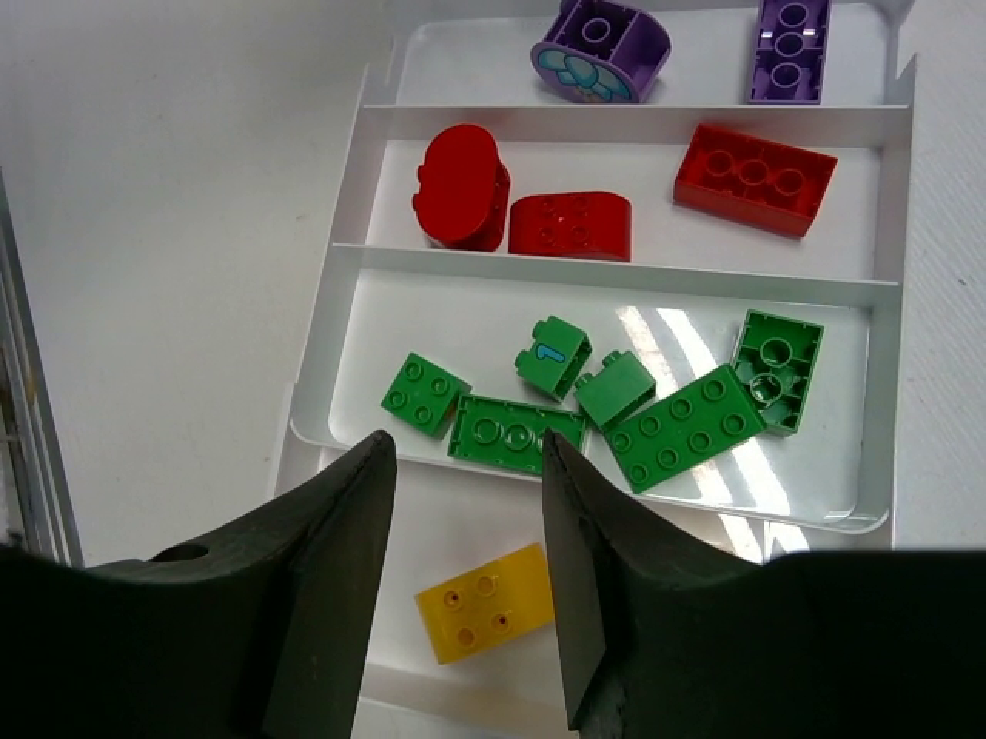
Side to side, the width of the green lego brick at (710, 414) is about 30 millimetres.
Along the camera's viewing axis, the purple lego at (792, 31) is 284 millimetres out.
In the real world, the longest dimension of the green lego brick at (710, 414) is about 63 millimetres.
